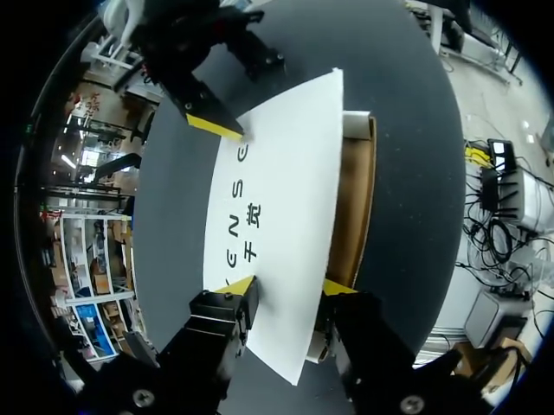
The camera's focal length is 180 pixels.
### depth from camera for point (150, 313)
Use centimeters. No need to be exact. Tell me briefly.
Point (150, 313) lies at roughly 39 cm from the camera.

### At what distance from the camera does point (255, 264) appear in centimeters? No need to be exact. Tell me briefly.
Measured from the camera, point (255, 264) is 12 cm away.

### Any idea how far point (363, 178) is from point (255, 264) in centimeters? No need to be exact. Tell me briefly.
A straight line from point (363, 178) to point (255, 264) would be 11 cm long.

